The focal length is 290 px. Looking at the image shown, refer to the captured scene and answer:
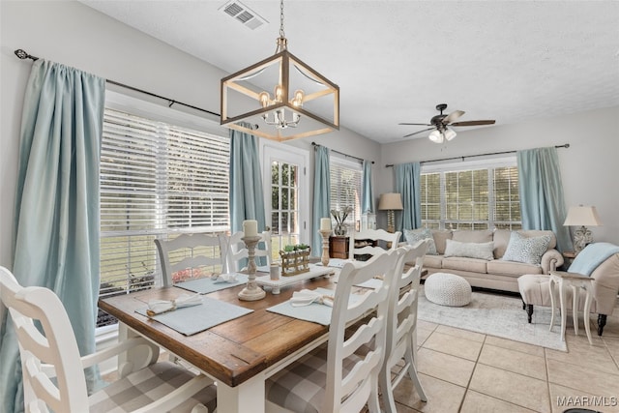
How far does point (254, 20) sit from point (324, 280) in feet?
6.77

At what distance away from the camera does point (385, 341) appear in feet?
4.43

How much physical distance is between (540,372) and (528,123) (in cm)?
419

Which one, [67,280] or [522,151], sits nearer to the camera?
[67,280]

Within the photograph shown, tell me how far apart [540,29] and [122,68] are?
347 cm

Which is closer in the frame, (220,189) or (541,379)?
(541,379)

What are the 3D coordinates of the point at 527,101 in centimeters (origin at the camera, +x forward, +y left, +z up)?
(390, -298, 144)

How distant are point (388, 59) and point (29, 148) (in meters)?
2.99

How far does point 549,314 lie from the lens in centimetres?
332

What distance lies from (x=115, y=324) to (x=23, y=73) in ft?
6.21

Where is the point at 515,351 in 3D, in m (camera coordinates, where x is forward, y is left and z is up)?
(2.49, -1.80, -1.27)

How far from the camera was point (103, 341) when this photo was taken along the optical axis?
7.24 feet

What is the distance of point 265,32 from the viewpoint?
240 cm

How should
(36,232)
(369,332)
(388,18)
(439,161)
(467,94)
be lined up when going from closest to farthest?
(369,332) → (36,232) → (388,18) → (467,94) → (439,161)

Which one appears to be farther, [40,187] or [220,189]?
[220,189]

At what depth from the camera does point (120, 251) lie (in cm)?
233

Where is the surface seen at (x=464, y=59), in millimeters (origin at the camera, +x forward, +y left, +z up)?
(2848, -1549, 1467)

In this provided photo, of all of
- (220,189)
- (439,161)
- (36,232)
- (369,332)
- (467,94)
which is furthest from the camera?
(439,161)

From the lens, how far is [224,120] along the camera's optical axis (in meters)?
1.75

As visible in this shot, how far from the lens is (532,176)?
4.61 metres

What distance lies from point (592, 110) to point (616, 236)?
6.17ft

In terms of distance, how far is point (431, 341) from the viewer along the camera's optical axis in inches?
106

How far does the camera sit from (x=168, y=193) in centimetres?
265
